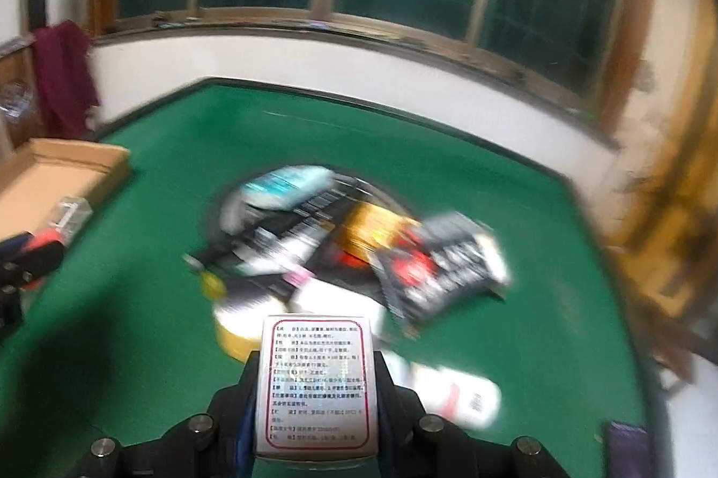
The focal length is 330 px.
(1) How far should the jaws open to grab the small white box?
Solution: 3.6 centimeters.
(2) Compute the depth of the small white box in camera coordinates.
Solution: 9.3 centimeters.
